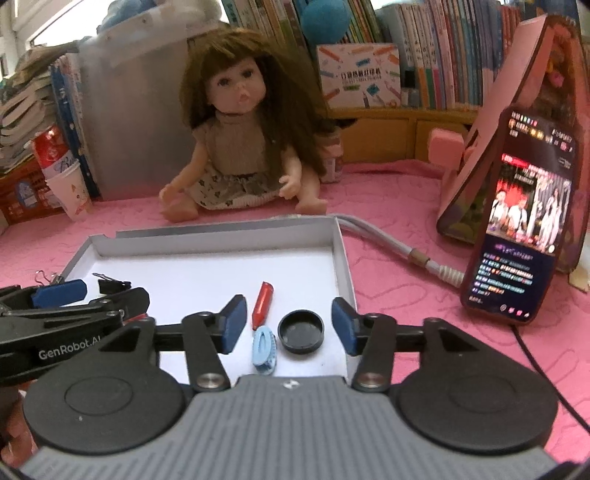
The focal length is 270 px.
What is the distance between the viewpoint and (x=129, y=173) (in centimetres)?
41.8

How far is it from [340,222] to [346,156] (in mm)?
150

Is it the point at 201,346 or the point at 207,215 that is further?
the point at 207,215

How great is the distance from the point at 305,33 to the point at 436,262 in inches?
13.62

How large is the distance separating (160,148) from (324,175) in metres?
0.27

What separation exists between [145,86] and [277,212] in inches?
11.94

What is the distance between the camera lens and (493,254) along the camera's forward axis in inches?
6.71

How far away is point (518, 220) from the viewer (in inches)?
6.22

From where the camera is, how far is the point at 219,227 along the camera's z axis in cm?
27.0

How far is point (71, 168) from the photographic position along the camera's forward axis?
0.35m

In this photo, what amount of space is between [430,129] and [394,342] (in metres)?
0.39

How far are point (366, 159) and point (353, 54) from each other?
16.1 centimetres

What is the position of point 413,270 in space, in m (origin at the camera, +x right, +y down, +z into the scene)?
(0.114, 0.032, 0.238)

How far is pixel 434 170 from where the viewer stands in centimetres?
36.2

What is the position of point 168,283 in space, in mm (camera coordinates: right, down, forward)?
(-124, 48, 254)

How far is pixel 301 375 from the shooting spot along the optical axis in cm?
17.4

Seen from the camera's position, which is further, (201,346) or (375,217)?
(375,217)

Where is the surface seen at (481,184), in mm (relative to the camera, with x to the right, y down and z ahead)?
(174, -47, 206)

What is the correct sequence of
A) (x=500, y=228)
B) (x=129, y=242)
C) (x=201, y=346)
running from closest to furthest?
(x=201, y=346)
(x=500, y=228)
(x=129, y=242)

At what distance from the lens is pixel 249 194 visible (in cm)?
34.4

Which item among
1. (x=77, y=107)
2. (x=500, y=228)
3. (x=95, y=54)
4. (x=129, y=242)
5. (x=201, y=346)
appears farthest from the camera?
(x=77, y=107)

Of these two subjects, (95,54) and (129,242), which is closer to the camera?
(129,242)

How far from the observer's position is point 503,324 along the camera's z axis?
6.84 inches
